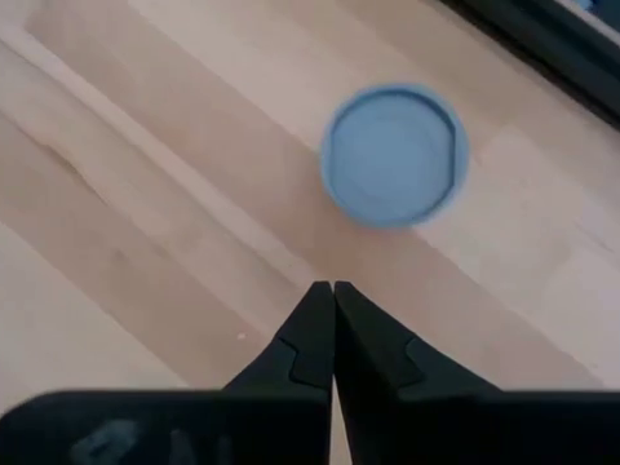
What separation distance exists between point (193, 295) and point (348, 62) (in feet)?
0.488

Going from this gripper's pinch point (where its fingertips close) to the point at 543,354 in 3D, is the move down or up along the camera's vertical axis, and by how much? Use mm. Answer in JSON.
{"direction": "down", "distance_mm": 43}

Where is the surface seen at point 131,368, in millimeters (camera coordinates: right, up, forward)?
(-101, -77, 231)

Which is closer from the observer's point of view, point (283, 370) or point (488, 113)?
point (283, 370)

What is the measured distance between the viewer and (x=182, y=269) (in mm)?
228

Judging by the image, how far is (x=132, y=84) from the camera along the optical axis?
227mm

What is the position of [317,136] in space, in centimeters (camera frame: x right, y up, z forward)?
(0.4, 5.1, 22.0)

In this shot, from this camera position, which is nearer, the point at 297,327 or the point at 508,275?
the point at 297,327

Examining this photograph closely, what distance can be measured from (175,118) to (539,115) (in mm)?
188

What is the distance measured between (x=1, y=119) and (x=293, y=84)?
0.564 ft

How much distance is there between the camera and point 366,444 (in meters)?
0.075

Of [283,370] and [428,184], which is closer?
[283,370]

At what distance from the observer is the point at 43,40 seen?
0.231 m

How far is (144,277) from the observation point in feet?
0.753

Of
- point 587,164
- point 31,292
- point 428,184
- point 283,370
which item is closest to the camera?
point 283,370

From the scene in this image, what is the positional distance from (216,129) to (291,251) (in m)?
0.077

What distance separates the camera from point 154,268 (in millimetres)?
229

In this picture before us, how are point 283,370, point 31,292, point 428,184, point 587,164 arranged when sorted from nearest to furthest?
1. point 283,370
2. point 428,184
3. point 587,164
4. point 31,292

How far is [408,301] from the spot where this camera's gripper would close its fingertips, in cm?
12.0

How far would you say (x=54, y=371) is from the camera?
235 mm

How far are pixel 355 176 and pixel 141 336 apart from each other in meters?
0.147

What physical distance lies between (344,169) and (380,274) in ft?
0.200

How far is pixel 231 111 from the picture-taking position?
22.3 centimetres

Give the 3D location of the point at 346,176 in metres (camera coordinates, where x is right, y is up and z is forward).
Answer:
(0.017, 0.026, 0.193)

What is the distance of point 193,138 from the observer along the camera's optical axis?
225mm

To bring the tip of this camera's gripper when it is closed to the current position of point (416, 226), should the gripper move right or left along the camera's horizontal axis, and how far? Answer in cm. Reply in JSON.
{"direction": "right", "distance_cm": 4.9}

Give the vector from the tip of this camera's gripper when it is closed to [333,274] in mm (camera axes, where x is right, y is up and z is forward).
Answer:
(7, -4, 112)
